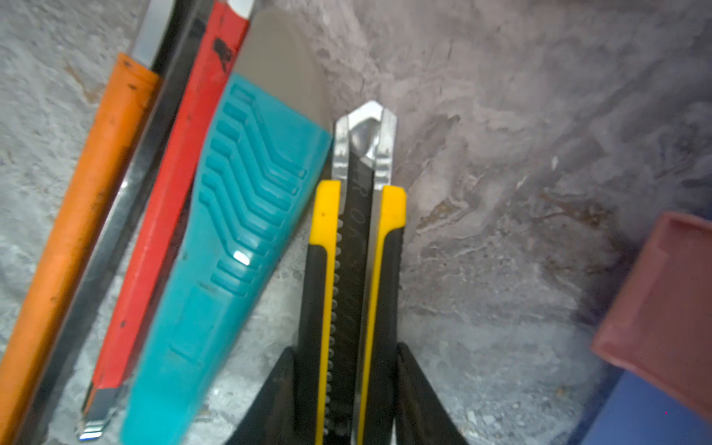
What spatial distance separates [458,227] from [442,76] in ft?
0.156

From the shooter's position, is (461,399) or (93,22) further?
(461,399)

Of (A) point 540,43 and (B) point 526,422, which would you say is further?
(B) point 526,422

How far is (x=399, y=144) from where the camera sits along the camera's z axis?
0.275ft

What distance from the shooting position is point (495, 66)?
0.079 meters

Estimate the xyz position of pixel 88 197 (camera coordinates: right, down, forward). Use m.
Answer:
(-0.082, -0.007, 0.081)

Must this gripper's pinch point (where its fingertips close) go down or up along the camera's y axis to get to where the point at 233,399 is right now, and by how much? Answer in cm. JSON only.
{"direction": "down", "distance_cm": 2.0}

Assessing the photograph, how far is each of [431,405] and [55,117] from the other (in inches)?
5.72

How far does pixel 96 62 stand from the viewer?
0.081m

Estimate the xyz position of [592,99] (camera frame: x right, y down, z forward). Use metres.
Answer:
(0.082, -0.036, 0.080)

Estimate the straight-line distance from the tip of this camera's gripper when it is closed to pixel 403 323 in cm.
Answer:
2.9

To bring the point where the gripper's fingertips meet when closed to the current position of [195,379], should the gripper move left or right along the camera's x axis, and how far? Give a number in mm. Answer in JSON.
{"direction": "left", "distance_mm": 45}

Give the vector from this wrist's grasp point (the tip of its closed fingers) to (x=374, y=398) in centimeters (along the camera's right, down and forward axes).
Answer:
(1.2, 0.2, -1.7)

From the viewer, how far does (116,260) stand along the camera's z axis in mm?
93

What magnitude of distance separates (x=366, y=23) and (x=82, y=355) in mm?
159

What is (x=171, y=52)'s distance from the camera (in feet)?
0.251

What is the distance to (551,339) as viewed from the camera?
95 mm

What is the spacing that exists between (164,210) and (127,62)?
41 millimetres

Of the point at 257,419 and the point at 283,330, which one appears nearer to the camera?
the point at 257,419

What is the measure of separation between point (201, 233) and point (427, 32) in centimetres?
8.9

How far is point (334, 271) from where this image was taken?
8.5cm

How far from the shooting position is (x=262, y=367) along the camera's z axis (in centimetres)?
10.0

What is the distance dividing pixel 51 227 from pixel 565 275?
190mm

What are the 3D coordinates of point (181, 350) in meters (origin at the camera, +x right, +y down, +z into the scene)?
(-0.049, 0.039, 0.078)

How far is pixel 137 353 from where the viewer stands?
0.094 m
